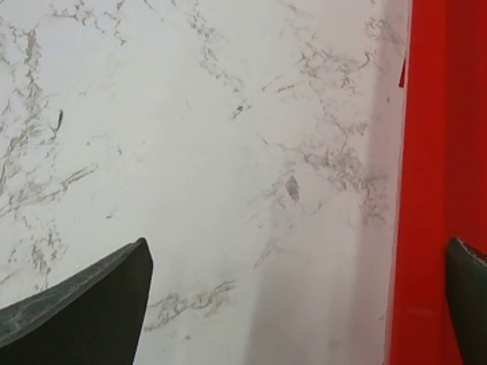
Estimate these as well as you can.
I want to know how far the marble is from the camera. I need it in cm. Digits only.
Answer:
29.6
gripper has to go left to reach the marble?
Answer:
Yes.
